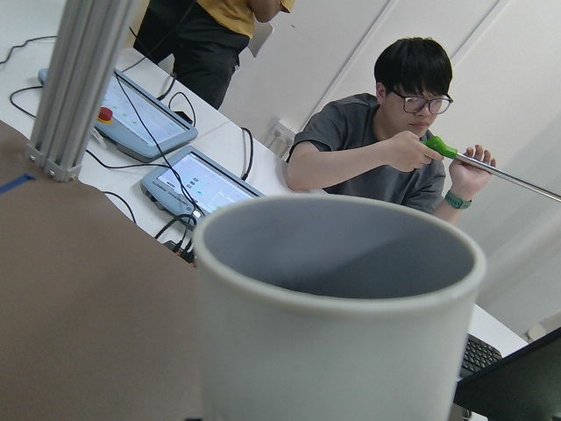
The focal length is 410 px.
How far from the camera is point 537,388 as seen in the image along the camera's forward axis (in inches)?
23.00

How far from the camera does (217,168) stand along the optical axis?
3.063 feet

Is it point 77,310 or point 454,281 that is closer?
point 454,281

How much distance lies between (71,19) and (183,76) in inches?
40.29

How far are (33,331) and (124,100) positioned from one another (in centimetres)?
65.3

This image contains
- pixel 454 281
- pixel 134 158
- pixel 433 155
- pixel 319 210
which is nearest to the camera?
pixel 454 281

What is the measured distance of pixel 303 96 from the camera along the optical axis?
2357 mm

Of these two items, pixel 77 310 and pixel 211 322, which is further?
pixel 77 310

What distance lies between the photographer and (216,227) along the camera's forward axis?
133 mm

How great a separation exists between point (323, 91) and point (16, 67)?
5.607 ft

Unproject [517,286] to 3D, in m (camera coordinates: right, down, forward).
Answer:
(1.219, 0.399, 2.090)

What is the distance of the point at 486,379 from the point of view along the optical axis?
576mm

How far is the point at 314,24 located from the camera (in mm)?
2170

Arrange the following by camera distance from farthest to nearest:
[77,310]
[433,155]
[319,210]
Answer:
[433,155] → [77,310] → [319,210]

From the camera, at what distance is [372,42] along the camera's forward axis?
6.983ft

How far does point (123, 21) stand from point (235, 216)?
0.391 m

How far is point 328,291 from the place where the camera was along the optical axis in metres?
0.162

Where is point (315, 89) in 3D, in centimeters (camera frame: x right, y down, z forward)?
(19.2, -68.3, 232.2)

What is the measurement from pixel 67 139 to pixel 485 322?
115.1 cm

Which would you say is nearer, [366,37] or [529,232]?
[529,232]

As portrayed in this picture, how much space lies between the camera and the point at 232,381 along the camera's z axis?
10.4cm

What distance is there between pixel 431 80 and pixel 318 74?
1417mm

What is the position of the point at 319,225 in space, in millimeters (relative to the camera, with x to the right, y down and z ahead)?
(15, 6, 155)
